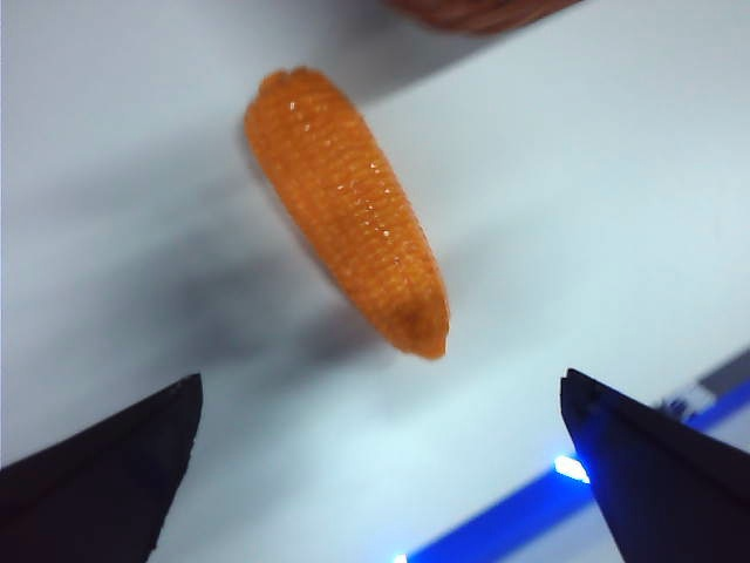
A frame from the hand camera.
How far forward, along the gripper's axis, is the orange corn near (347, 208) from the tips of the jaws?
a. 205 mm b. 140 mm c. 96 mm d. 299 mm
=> c. 96 mm
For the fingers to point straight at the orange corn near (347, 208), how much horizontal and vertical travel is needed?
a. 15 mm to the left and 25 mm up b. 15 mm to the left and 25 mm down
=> a. 15 mm to the left and 25 mm up
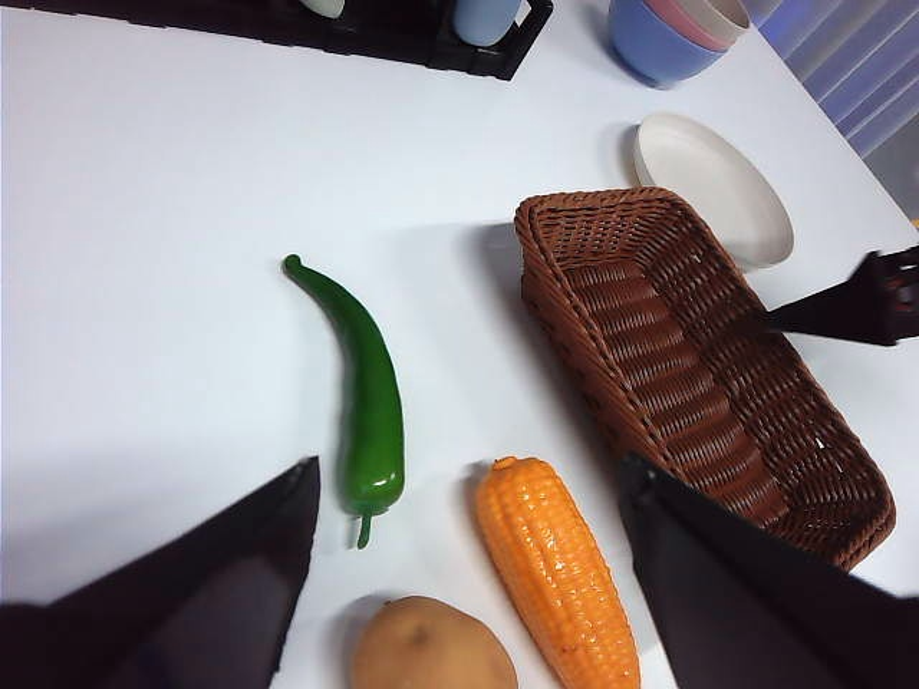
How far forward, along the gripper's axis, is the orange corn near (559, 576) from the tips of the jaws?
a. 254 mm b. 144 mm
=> b. 144 mm
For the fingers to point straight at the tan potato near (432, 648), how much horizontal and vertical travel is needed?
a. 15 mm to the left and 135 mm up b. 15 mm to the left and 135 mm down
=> b. 15 mm to the left and 135 mm down
